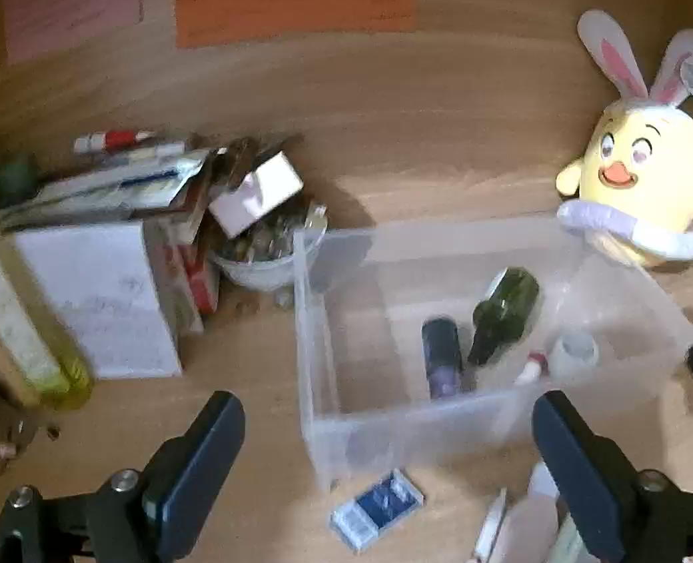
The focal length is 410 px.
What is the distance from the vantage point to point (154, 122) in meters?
0.324

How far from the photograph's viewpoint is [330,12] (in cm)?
29.6

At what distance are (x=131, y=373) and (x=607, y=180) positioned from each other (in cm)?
46.9

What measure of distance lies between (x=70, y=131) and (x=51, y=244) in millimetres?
162

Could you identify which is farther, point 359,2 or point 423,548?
point 359,2

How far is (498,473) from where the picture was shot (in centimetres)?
22.3

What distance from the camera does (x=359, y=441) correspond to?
188 mm

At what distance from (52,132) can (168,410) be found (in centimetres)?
28.0

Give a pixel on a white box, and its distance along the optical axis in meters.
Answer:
(103, 302), 0.252 meters

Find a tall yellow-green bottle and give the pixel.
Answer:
(20, 322)

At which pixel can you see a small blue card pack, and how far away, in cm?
[380, 509], 20.6 cm

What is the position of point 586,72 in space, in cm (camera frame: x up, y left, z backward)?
(23.5, -26.0, -35.3)

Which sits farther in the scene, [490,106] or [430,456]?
[490,106]

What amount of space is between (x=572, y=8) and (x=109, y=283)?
48.3 cm

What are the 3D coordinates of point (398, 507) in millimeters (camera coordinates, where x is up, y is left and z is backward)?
(-129, -27, -207)

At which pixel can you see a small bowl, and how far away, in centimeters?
(256, 270), 31.8 centimeters

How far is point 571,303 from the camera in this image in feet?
1.105

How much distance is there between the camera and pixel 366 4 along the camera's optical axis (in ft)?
0.970

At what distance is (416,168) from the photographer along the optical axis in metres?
0.405

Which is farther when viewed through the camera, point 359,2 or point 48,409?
point 359,2

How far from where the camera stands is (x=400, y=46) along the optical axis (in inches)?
12.77
